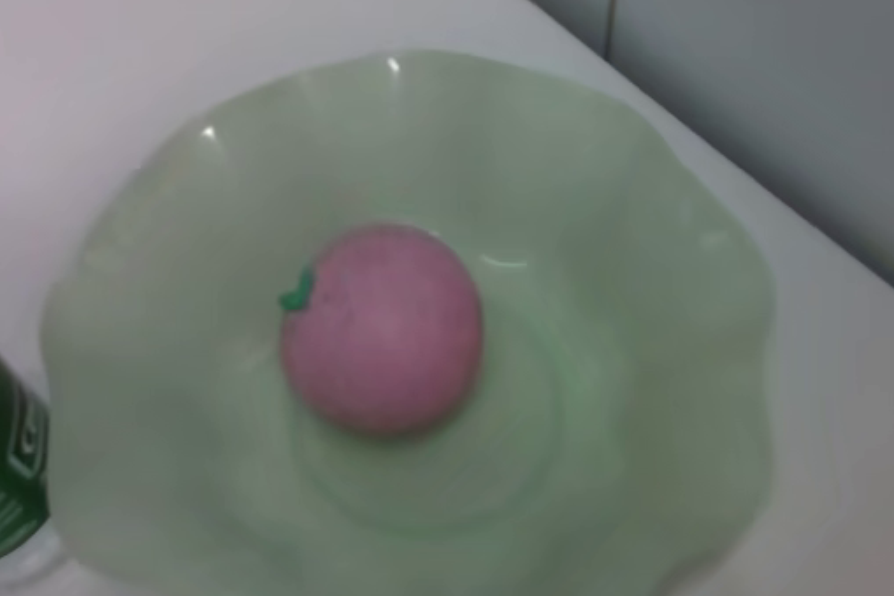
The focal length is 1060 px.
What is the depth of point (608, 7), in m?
0.433
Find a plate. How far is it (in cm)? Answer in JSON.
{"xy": [659, 384], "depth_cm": 34.8}
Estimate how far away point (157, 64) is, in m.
0.429
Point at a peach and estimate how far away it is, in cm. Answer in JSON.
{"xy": [382, 329], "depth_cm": 31.6}
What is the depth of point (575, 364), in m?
0.369
